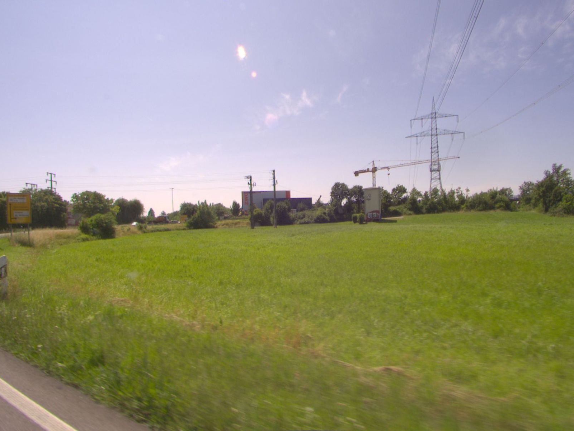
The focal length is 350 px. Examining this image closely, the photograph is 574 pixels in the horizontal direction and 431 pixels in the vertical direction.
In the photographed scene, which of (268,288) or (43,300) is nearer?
(43,300)

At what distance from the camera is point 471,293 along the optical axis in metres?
9.92

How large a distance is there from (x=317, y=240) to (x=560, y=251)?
21768 mm

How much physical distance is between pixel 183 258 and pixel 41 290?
13627 millimetres

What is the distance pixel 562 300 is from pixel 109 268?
65.8 feet

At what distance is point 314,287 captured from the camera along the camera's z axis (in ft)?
36.2

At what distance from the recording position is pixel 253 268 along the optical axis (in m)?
17.4

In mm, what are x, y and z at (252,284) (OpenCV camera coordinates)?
(-1227, 2412, 12898)

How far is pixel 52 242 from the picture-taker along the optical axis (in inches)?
1668

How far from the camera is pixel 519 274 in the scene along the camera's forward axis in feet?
41.2

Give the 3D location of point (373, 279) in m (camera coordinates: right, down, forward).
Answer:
(3.16, 2.25, 12.61)

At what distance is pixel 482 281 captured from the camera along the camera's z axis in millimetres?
11776

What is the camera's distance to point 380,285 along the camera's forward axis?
11812mm

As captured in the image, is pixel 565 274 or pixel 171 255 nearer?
pixel 565 274

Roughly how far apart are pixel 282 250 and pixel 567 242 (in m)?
20.7

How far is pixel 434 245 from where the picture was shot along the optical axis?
2614 cm

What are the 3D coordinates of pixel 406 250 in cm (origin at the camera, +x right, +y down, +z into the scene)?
(830, 230, 2396)

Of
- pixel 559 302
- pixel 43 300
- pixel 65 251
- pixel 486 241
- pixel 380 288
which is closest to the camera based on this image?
pixel 43 300

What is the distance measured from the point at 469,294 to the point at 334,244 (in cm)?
2220

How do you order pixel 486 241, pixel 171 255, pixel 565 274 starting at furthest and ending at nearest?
pixel 486 241 → pixel 171 255 → pixel 565 274

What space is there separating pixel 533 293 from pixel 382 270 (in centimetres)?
667

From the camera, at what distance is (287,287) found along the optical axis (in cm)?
1181

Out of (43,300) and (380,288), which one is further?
(380,288)
